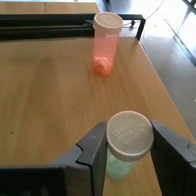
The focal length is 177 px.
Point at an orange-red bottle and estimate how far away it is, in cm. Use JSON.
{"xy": [105, 43], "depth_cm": 16.9}
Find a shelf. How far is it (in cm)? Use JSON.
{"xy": [44, 98], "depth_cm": 17.3}
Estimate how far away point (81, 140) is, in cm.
7.8
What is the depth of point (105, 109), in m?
0.179
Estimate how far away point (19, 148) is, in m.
0.140
